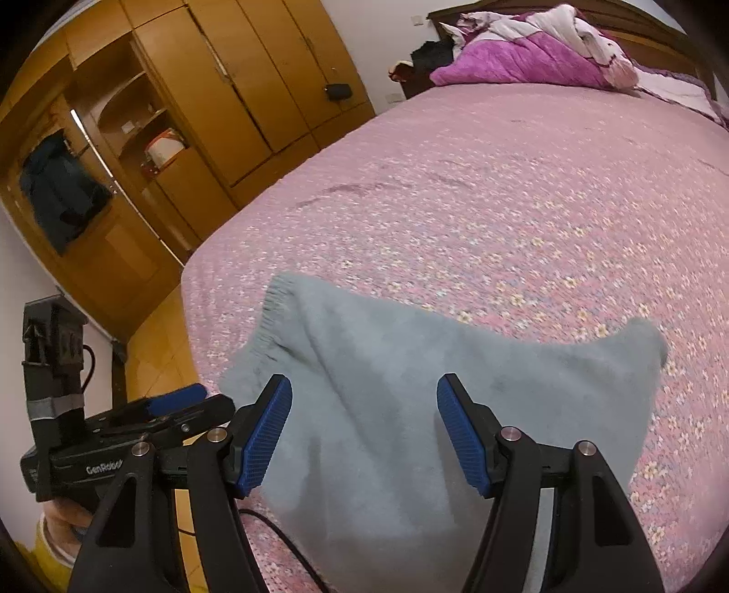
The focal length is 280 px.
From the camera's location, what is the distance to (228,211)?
68.37 inches

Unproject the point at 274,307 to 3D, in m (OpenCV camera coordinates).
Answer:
(-0.088, 0.001, 0.264)

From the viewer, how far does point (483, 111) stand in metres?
0.512

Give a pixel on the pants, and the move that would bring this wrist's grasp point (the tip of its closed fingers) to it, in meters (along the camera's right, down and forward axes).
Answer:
(410, 388), offset (0.026, 0.013, 0.035)

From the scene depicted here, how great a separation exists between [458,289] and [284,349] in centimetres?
14.9

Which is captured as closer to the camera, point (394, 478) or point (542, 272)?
point (394, 478)

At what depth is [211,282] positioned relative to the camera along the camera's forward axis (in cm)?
39.8

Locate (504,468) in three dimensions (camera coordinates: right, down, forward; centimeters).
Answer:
(3.9, 4.5, 6.2)

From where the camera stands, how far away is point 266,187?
1778 millimetres

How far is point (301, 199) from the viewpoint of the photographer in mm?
451

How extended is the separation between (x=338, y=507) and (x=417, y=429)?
67 millimetres

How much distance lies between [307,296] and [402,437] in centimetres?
15.1

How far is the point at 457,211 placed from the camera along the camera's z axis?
267 millimetres

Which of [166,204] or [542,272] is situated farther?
[166,204]

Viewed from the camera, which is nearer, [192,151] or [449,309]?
[449,309]

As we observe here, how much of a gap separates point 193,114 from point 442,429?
200.4cm

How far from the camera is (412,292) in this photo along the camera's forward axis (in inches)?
8.59

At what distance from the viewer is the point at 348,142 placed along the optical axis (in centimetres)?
66.7
